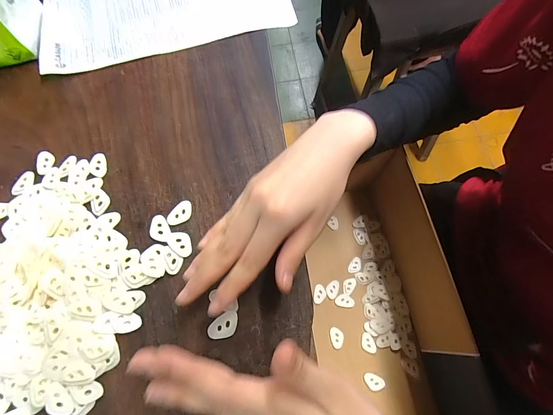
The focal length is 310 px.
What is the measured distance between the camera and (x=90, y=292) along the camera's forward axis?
25.8 cm

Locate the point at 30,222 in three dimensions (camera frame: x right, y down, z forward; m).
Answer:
(-0.220, 0.013, 0.279)

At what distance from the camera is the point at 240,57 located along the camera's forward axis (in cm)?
35.0

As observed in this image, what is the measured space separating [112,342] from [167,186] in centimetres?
13.9

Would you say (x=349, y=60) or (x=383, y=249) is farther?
(x=349, y=60)

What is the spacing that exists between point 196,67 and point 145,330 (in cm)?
27.2

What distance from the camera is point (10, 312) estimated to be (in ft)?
0.818

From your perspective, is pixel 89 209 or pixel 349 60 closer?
pixel 89 209

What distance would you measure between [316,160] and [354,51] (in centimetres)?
114.2

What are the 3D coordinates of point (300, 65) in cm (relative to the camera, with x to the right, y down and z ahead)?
(10.3, -61.8, 136.0)

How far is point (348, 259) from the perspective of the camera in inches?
17.94

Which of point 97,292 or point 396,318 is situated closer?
point 97,292

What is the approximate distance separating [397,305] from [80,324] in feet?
1.207

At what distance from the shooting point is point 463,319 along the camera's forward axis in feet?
1.322

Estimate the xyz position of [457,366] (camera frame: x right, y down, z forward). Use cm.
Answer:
(21.4, 18.8, 36.9)

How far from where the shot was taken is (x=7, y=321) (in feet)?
0.812

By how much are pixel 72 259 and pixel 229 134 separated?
0.591 ft

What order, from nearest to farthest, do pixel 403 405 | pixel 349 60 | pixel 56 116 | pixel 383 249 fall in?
pixel 56 116
pixel 403 405
pixel 383 249
pixel 349 60

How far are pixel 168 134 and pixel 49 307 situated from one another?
184 millimetres

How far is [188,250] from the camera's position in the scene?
0.274 meters

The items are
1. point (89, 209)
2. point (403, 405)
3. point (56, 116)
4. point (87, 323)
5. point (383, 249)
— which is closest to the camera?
point (87, 323)

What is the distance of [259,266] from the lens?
0.223 metres

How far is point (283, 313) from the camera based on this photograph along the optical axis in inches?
9.98
